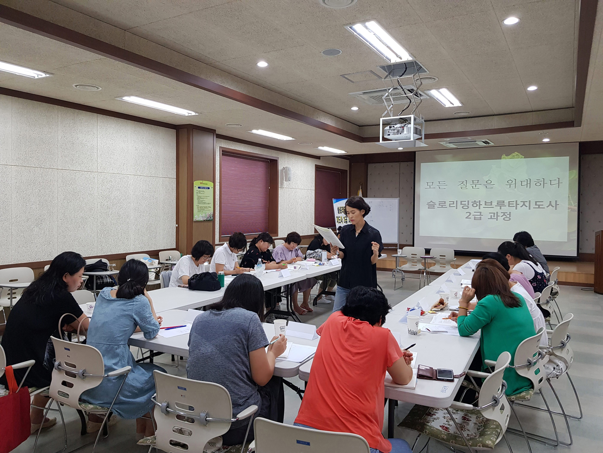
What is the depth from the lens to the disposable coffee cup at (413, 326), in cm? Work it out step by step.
Edges: (413, 315), (412, 335)
True span across the line of sight ≈ 13.3 cm
Span in the image = sqrt((413 - 412)^2 + (335 - 315)^2) = 20 px
Focal length ≈ 450 px
Distance from the camera = focal length * true span / span in the image = 450 * 13.3 / 20 = 299.2 cm
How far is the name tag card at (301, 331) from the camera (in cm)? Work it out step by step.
Edges: (286, 329), (318, 335)
True span across the line of sight ≈ 21.6 cm
Span in the image = sqrt((318 - 286)^2 + (335 - 329)^2) = 33 px
Distance from the camera = focal length * true span / span in the image = 450 * 21.6 / 33 = 294.5 cm
